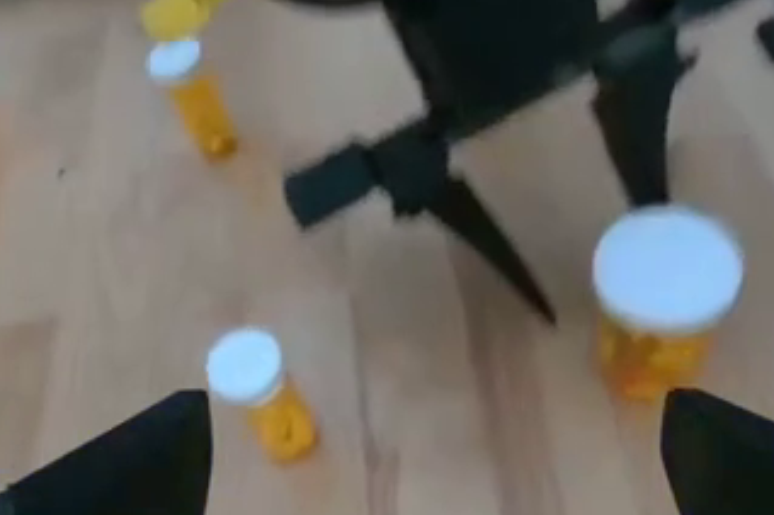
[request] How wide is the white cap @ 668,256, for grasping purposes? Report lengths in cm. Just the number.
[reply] 4.4
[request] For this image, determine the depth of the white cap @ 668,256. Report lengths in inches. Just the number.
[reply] 9.8
